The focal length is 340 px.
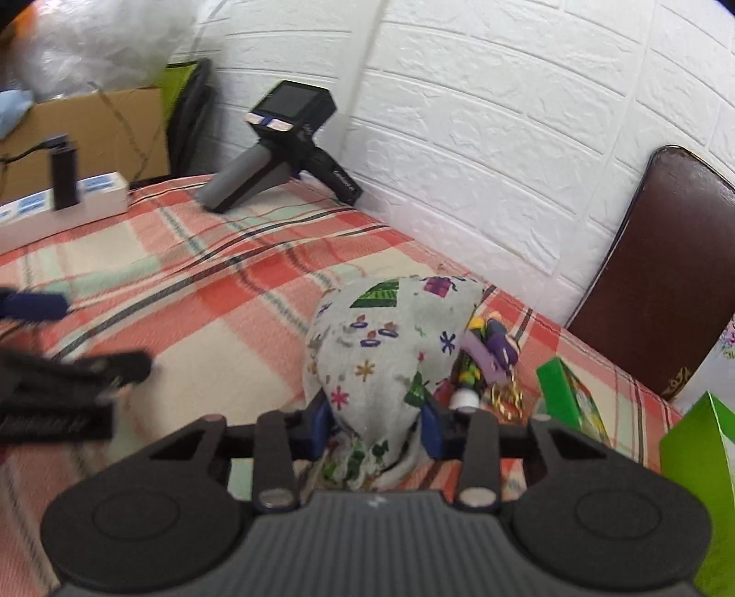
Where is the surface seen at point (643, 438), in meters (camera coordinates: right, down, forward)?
(0.230, 0.105, 0.215)

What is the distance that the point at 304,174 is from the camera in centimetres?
44.6

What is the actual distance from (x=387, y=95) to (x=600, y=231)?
0.298 m

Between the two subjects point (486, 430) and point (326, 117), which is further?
point (326, 117)

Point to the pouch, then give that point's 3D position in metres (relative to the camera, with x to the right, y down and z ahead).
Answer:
(391, 349), at (0.005, 0.011, 0.121)

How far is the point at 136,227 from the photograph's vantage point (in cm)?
25.4

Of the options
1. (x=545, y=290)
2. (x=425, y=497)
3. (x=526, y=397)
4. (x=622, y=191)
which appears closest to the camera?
(x=425, y=497)

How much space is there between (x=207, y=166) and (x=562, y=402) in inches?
28.00

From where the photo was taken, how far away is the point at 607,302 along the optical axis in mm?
305

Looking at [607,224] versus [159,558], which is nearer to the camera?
[159,558]

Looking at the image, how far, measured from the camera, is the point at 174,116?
44.5 cm

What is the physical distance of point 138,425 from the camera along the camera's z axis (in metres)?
0.127

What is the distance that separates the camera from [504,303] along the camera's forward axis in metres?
0.331

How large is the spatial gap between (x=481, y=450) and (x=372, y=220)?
0.363 m

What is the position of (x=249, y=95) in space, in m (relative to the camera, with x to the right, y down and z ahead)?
(-0.221, -0.384, 0.470)

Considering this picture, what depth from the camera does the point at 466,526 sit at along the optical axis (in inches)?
1.90

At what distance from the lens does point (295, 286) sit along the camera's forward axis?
0.801 feet

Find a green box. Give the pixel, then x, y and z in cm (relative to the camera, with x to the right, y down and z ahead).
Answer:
[570, 395], at (11.2, 4.5, 17.2)
